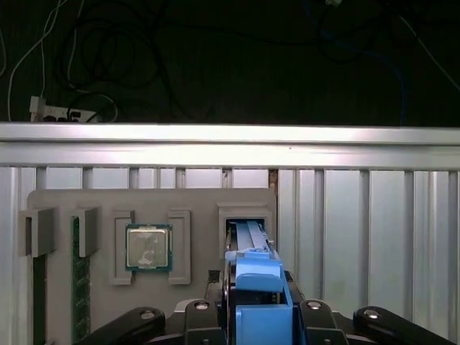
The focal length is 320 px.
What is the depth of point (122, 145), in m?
0.27
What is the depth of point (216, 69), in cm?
110.6
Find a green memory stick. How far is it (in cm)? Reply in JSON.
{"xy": [78, 287], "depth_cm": 24.4}
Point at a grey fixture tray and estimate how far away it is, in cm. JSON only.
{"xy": [195, 207], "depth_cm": 26.3}
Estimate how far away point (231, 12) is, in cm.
110.6
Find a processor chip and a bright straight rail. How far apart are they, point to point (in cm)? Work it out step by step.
Processor chip: at (148, 247), depth ≈ 25.0 cm
Bright straight rail: at (234, 134), depth ≈ 27.2 cm
Gap in the image plane ≈ 11.5 cm
Depth gap = 27.2 − 25.0 = 2.2 cm
Straight-line distance = √(gap in the image plane² + depth gap²) = √(11.5² + 2.2²) = 11.7 cm
